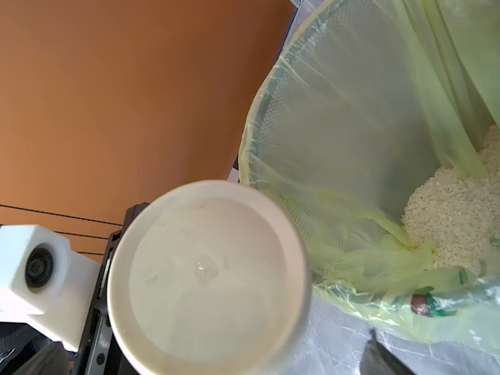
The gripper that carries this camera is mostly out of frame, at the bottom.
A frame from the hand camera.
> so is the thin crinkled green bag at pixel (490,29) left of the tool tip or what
Nope
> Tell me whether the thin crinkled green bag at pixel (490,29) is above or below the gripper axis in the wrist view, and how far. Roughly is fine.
3 inches up
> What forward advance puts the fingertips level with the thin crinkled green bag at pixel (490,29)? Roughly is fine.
Approx. 7 inches
